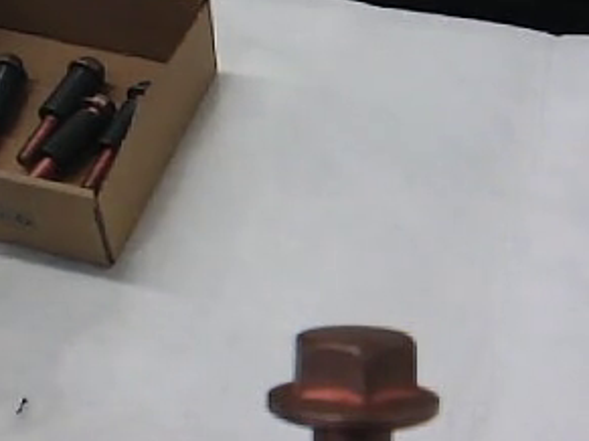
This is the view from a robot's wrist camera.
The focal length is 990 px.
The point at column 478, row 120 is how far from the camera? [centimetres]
53.4 centimetres
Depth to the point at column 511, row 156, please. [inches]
20.4 inches
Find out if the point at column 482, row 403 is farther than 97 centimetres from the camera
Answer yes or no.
No
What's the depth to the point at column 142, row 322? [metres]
0.455 metres
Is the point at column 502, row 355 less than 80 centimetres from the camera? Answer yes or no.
Yes
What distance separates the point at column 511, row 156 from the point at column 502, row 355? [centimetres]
12.4 centimetres
